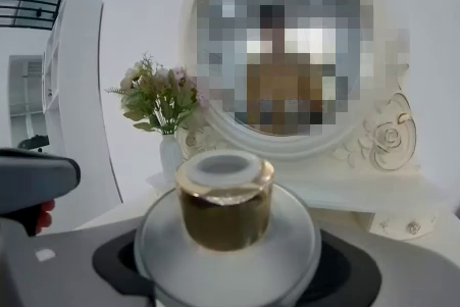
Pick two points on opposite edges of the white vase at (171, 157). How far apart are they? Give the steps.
Physical span ≈ 11.9 cm
Opposite edges: (171, 135), (171, 180)
Span in pixels = 180 − 135 = 45 px
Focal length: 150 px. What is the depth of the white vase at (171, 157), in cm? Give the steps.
Depth = focal length × physical span / span in pixels = 150 × 11.9 / 45 = 39.7 cm
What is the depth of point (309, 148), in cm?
32.7
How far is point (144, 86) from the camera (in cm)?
32.4
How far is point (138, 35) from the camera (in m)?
0.50
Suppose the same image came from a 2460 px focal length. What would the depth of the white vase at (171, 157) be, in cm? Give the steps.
Depth = focal length × physical span / span in pixels = 2460 × 11.9 / 45 = 650.5 cm
